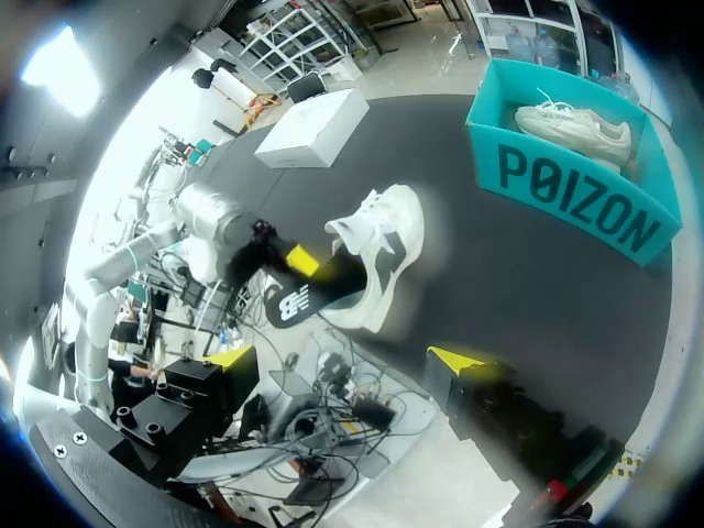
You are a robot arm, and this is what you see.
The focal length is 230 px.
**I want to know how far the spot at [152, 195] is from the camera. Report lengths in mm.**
The camera is 2932 mm from the spot at [152, 195].

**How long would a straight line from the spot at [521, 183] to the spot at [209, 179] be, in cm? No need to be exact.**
191 cm

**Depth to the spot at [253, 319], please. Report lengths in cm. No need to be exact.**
Roughly 180 cm from the viewpoint.

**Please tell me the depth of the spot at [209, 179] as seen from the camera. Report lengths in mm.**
Roughly 1512 mm from the viewpoint.

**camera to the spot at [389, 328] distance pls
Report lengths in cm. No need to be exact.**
That's 40 cm.

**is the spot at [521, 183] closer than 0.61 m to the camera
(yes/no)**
yes

